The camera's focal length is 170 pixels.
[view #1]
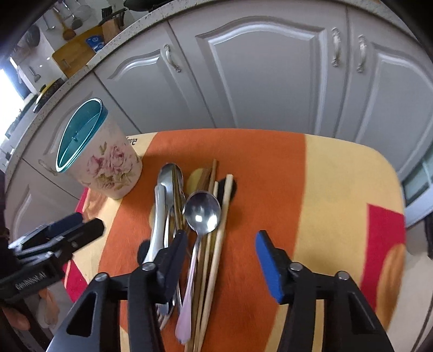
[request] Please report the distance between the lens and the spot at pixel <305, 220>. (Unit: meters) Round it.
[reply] 0.15
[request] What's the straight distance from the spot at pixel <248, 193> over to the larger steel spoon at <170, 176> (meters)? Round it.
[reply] 0.09
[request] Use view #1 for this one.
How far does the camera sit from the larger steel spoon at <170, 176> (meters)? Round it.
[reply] 0.19
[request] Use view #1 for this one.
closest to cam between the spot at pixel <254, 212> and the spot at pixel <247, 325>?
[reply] spot at pixel <247, 325>
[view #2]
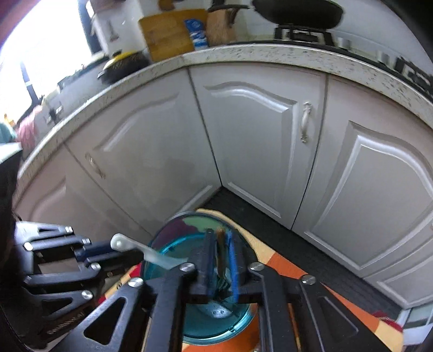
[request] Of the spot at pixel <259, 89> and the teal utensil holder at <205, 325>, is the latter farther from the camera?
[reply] No
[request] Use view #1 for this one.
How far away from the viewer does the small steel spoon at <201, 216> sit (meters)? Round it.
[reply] 0.16
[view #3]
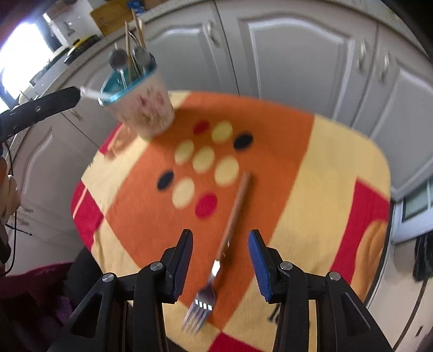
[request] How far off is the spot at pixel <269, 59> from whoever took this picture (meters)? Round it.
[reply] 0.37
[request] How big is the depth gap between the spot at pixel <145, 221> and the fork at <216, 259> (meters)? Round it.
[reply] 0.04
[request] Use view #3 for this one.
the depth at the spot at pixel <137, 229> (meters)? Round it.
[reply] 0.22
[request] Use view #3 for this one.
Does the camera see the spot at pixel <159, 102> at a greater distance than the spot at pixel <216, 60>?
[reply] No
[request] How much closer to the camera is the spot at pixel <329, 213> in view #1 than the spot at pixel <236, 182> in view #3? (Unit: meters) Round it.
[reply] 0.07
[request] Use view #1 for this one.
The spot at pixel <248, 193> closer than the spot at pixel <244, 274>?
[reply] No
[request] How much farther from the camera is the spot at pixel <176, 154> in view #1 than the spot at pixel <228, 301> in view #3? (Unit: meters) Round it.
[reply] 0.09
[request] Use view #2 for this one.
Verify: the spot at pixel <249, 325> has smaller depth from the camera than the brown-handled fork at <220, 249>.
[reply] No
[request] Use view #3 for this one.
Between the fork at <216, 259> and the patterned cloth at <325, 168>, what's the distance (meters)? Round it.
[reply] 0.18
